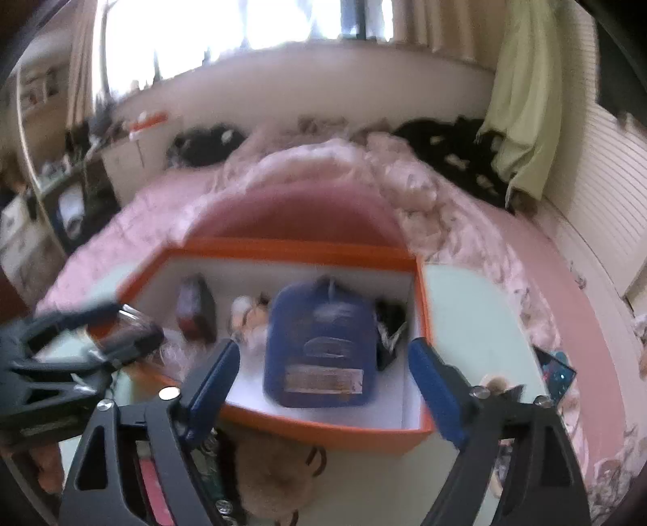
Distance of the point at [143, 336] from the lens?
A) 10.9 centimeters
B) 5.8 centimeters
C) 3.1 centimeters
A
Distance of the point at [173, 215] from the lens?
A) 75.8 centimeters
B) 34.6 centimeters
A
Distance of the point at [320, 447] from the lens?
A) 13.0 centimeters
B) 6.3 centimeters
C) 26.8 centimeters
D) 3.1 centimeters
A
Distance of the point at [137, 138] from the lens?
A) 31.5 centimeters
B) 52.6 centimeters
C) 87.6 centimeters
C
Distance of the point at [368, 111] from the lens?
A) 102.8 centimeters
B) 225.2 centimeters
A
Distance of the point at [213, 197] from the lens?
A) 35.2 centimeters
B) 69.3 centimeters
B
